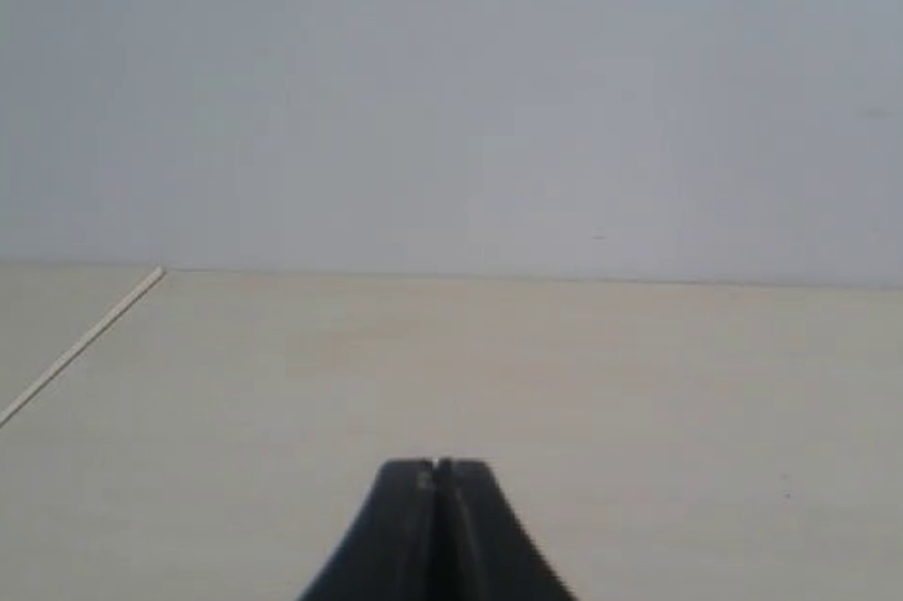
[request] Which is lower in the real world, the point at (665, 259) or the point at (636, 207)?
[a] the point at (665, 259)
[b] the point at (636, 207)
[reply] a
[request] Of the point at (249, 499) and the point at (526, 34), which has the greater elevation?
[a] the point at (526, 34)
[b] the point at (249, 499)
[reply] a
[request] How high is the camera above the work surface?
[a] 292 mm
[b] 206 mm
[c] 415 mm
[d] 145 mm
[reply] a
